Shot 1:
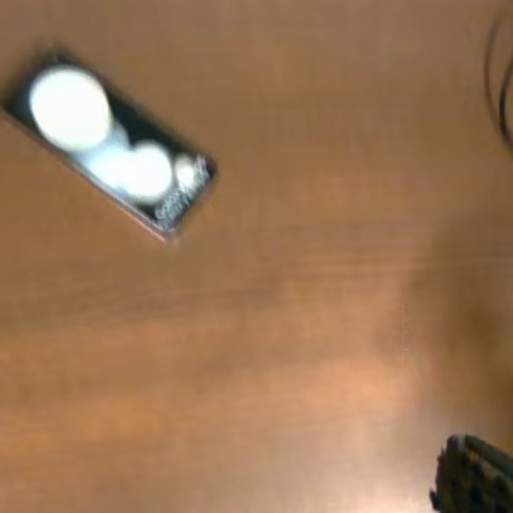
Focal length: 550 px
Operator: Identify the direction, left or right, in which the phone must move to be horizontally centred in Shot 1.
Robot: Right.
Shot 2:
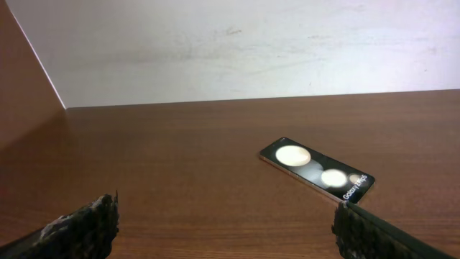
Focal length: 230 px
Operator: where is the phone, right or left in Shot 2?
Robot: Right.
